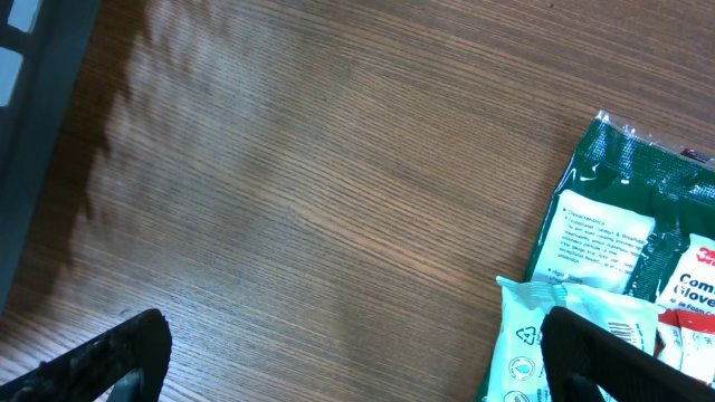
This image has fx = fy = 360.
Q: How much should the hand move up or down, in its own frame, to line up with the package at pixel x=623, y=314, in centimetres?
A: down: 6.1 centimetres
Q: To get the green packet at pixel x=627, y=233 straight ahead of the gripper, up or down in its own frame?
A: down
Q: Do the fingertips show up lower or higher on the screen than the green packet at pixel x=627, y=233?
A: lower
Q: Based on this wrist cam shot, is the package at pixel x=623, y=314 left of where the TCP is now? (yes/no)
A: no
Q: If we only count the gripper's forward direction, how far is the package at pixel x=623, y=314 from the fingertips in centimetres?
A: about 7.0 centimetres
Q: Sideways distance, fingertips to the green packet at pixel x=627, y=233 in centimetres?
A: right: 15.0 centimetres
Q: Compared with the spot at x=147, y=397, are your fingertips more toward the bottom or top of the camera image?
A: top
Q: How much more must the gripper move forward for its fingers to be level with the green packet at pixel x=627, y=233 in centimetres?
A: about 10.1 centimetres
